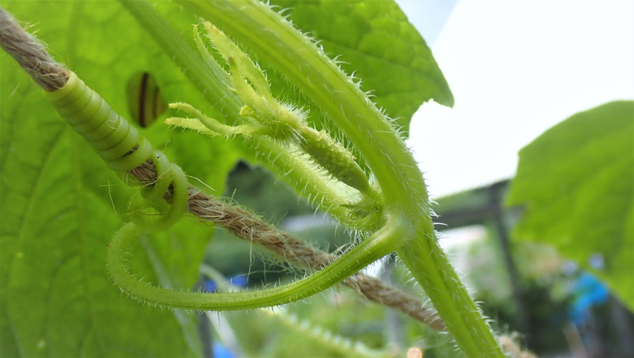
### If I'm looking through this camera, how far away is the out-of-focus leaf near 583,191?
That's 25.8 cm.

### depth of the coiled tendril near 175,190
About 12.1 cm.

